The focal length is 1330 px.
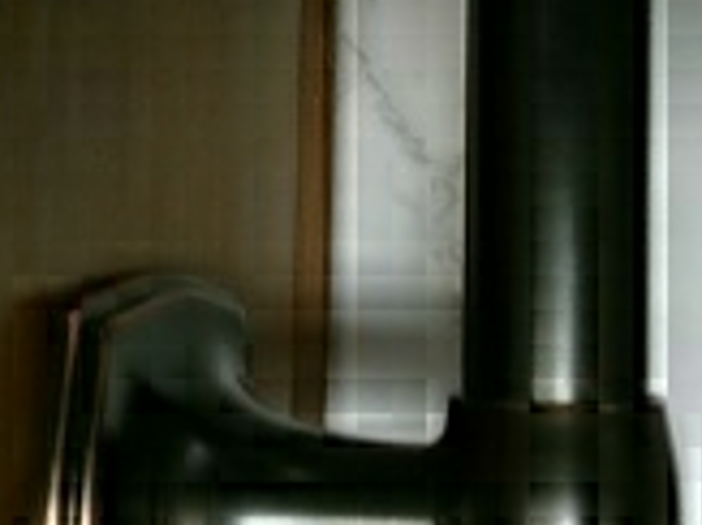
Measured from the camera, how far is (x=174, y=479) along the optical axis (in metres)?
0.145

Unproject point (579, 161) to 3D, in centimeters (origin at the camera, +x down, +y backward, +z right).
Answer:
(-1.1, -14.4, 2.5)

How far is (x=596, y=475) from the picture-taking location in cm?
14.2

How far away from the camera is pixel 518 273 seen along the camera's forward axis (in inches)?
5.71

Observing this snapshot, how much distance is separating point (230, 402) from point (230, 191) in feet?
0.127

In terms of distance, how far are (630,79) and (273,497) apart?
0.199 feet

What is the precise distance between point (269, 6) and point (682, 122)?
0.240 ft

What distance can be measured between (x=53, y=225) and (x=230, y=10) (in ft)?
0.182

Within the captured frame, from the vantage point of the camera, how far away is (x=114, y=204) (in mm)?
152

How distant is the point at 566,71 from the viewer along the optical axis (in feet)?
0.471

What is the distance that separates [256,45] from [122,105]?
1.74 inches

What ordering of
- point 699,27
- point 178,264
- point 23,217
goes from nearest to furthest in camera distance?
point 23,217
point 178,264
point 699,27

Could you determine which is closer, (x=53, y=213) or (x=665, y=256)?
(x=53, y=213)

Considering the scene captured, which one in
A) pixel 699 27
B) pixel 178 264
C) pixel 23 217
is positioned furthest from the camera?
pixel 699 27

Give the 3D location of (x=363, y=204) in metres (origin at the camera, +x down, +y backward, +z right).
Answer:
(-0.010, -0.231, 0.002)

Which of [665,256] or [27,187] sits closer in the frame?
[27,187]

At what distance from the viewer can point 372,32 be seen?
9.15 inches

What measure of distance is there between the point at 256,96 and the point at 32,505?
0.256 feet

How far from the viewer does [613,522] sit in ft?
0.465

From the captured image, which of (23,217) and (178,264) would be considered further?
(178,264)

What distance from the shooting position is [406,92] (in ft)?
0.756

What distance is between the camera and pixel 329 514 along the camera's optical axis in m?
0.149

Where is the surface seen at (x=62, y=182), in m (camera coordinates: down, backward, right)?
(-0.008, -0.140, -0.029)
